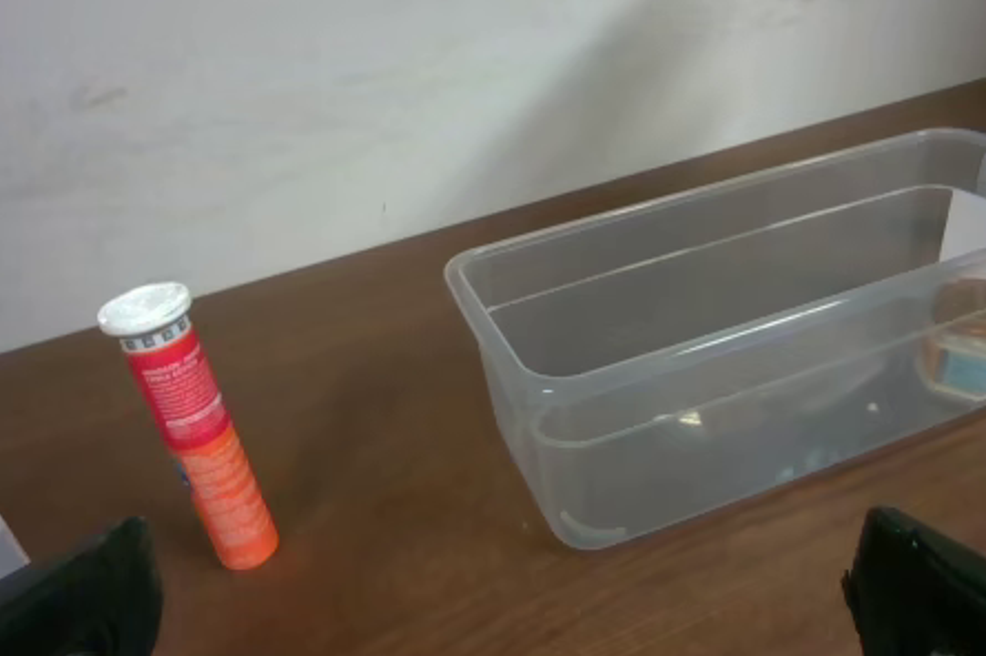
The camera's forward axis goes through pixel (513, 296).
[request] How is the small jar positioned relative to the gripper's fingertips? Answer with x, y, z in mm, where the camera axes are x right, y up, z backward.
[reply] 218, 12, -238
